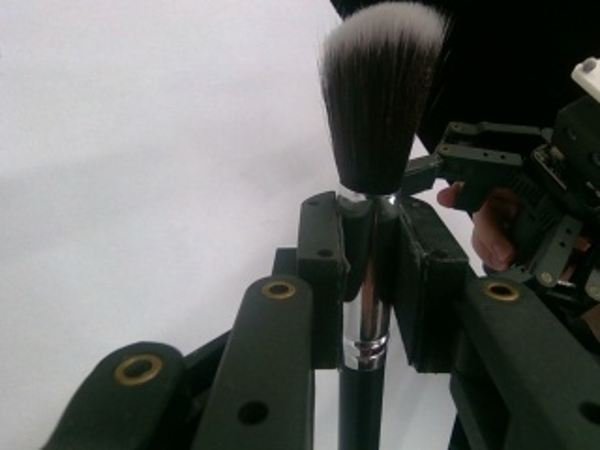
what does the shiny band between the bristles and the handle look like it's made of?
shiny silver metal

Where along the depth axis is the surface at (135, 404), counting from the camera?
The camera is 5.4 cm from the surface at (135, 404).

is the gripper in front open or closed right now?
it's closed around the brush.

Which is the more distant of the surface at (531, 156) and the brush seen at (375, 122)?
My answer is the surface at (531, 156).

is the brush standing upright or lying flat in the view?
it looks upright in the view, with its bristles pointing up.

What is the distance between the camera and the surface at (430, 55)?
It's 8.2 cm away.

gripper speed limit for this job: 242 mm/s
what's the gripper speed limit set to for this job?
the gripper speed limit is 242 mm/s.

